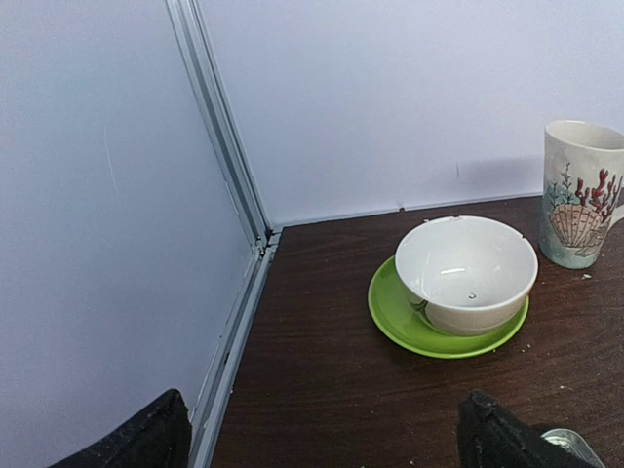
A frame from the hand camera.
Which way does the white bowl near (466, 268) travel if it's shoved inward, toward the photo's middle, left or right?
left
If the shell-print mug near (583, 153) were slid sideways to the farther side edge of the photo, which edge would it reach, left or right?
left
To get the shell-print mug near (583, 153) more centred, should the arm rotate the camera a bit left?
no
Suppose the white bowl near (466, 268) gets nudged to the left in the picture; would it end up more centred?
yes
